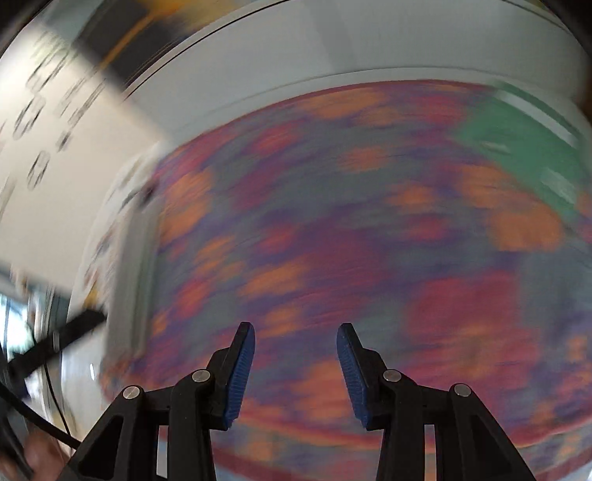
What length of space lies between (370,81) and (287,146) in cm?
19.1

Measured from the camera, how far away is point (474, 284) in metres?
0.15

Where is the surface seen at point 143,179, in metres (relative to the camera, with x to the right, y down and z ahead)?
(-0.351, -0.151, 0.473)

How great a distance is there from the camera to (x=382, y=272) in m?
0.19

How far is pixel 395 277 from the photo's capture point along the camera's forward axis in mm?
180

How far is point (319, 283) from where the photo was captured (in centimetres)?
20.2

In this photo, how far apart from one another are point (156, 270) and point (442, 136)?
397 mm

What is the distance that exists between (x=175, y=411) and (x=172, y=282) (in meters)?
0.25

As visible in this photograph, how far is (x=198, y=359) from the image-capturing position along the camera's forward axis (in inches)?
8.31

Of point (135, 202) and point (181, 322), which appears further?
point (135, 202)

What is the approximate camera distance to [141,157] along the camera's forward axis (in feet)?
1.85

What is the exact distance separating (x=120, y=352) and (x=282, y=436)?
213 millimetres

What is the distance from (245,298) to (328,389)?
11.3 cm

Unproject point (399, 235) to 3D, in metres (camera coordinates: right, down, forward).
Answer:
(0.087, -0.005, 0.193)

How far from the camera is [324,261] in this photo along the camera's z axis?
0.21 metres

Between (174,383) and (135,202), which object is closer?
(174,383)

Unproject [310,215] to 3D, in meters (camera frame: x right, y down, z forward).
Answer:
(0.014, -0.025, 0.236)

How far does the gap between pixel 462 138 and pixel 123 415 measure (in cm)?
33.6

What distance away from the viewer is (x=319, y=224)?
0.745 ft

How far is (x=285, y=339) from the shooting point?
19.1 centimetres

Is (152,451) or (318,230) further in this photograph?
(318,230)

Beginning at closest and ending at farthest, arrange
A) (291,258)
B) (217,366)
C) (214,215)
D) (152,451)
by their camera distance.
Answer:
(152,451) < (217,366) < (291,258) < (214,215)

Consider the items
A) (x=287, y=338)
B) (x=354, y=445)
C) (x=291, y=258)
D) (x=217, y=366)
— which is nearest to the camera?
(x=217, y=366)
